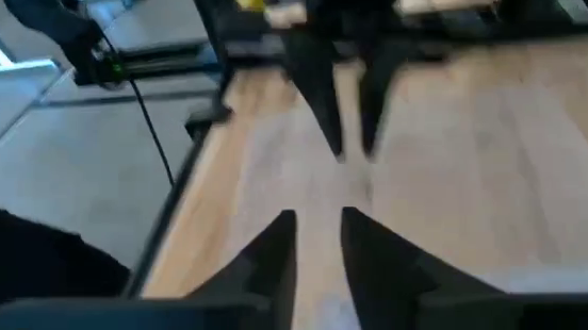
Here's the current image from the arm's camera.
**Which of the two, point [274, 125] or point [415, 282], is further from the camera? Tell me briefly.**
I'd go with point [274, 125].

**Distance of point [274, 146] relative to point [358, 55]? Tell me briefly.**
~0.157 meters

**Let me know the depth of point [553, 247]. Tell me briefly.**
I'd estimate 0.243 meters.

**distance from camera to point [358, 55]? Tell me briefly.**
Approximately 0.249 meters.

